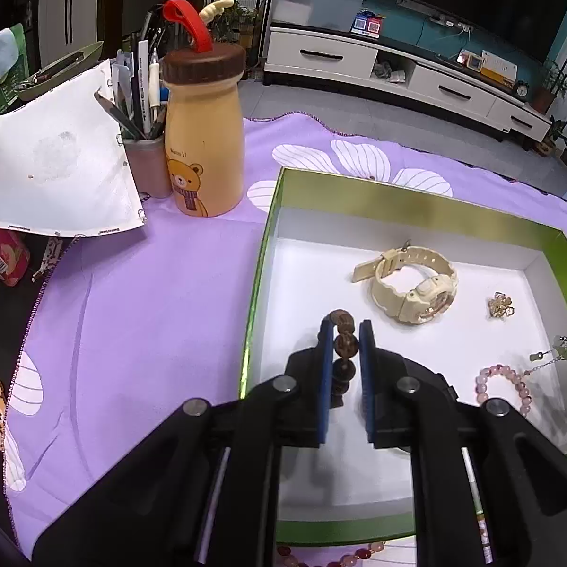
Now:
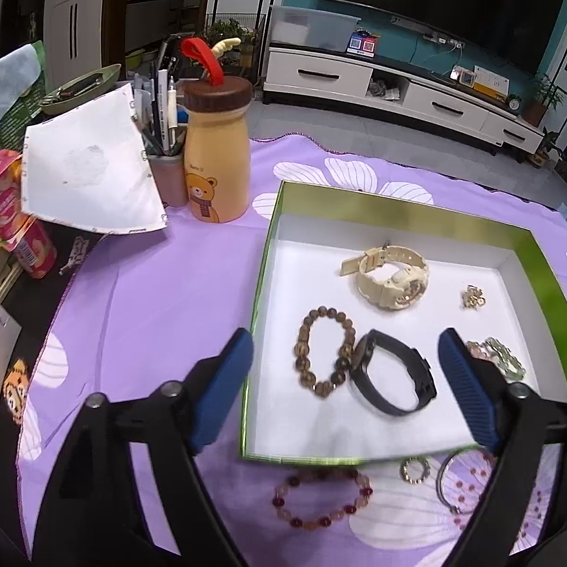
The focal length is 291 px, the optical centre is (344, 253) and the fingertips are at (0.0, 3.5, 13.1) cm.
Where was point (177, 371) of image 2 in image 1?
[162, 394]
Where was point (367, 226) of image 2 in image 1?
[381, 222]
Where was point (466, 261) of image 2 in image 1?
[490, 262]
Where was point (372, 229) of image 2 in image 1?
[387, 225]
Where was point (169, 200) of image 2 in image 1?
[150, 190]
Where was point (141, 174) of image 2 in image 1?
[115, 163]
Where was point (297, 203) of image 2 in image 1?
[299, 194]
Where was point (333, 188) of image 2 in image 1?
[341, 176]
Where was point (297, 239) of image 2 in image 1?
[299, 236]
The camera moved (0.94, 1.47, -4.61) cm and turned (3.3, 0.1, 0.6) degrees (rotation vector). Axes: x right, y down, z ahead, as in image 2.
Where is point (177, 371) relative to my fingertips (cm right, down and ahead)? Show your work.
Same point in image 1: (162, 394)
Lens distortion: too large to triangulate
Depth by eye ≈ 17.7 cm
Right of the camera ≈ -12.4 cm
Down from the camera ≈ 8.8 cm
From the fingertips = (right, down, depth) − fingertips = (-12.4, 8.8, 17.7) − (0.0, 3.5, 13.1) = (-12.4, 5.3, 4.6) cm
Between the fingers? no
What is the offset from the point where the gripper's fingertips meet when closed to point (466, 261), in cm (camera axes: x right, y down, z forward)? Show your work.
Same point in image 1: (490, 262)
Lens distortion: too large to triangulate
Depth by eye ≈ 31.7 cm
Right of the camera ≈ 14.3 cm
Down from the camera ≈ 0.9 cm
From the fingertips = (right, down, depth) − fingertips = (14.3, 0.9, 31.7) − (0.0, 3.5, 13.1) = (14.3, -2.6, 18.6) cm
Between the fingers? no
